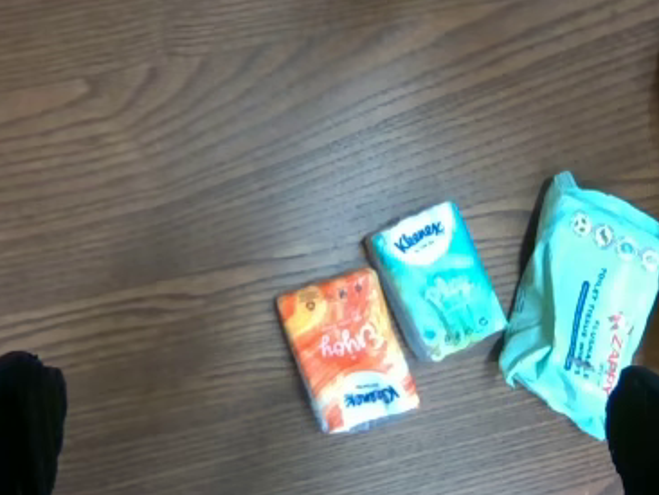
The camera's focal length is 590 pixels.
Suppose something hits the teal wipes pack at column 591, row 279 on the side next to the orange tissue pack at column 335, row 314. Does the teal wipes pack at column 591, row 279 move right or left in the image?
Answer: right
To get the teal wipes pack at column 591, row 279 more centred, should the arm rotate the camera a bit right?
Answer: yes
